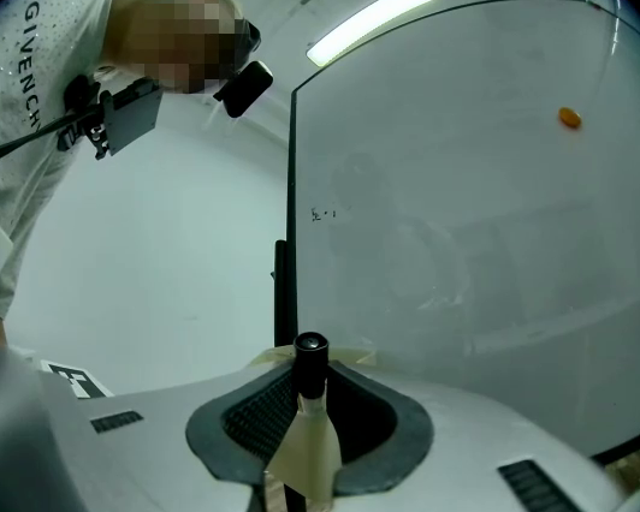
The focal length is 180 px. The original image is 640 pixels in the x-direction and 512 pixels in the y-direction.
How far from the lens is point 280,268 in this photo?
11.52 inches

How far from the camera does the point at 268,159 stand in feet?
7.656

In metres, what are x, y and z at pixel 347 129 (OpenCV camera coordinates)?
(0.051, -0.232, 0.297)

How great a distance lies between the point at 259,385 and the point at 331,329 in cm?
16.0

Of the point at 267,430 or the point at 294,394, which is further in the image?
the point at 294,394

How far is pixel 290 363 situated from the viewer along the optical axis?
9.3 centimetres

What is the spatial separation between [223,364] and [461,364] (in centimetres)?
159.4

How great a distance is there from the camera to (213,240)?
1479 millimetres

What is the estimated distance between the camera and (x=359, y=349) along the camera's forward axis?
7.50 inches

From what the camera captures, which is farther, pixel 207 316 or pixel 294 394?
pixel 207 316

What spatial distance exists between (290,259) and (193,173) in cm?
190.2

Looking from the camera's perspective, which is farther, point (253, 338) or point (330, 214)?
point (253, 338)

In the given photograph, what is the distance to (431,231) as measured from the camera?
179mm

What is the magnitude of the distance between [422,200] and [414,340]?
15.4 centimetres

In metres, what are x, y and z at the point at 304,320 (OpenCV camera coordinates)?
(-0.021, 0.091, 0.246)

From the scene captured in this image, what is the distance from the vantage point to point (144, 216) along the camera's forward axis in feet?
3.572

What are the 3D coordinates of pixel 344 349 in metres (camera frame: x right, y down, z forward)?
(0.030, 0.108, 0.194)

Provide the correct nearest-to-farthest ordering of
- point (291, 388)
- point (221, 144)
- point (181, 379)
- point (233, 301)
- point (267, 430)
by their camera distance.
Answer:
point (267, 430) < point (291, 388) < point (181, 379) < point (233, 301) < point (221, 144)

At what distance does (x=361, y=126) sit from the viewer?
0.909 feet

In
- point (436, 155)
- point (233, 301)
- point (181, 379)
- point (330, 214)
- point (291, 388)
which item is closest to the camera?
point (291, 388)

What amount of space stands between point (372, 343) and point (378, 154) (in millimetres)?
253

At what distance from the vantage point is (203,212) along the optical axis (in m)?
1.484

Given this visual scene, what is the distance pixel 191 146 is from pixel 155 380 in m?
2.222
